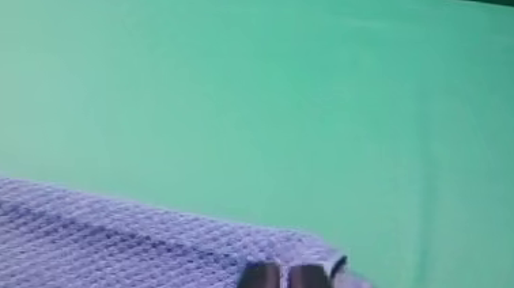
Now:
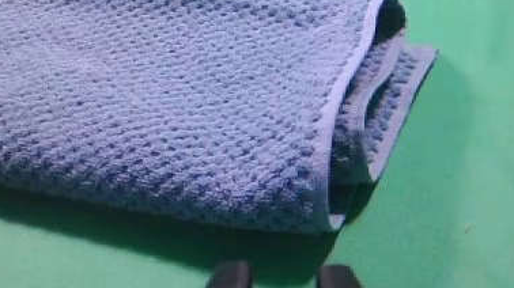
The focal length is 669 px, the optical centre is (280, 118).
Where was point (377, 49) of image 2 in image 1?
out of view
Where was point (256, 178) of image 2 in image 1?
out of view
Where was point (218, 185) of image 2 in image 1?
out of view
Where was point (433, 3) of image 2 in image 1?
[369, 203]
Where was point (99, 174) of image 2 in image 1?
out of view
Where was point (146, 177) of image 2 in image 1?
out of view
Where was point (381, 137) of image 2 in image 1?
out of view
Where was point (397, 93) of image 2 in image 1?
out of view
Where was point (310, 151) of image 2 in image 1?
out of view
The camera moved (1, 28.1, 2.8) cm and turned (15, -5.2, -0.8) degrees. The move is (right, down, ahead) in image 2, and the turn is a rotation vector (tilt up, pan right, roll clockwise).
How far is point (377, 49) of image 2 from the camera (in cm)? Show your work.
In image 1: out of view, so can't triangulate
Depth ≈ 38.8 cm
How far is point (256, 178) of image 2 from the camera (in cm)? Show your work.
In image 1: out of view, so can't triangulate
Depth ≈ 28.1 cm
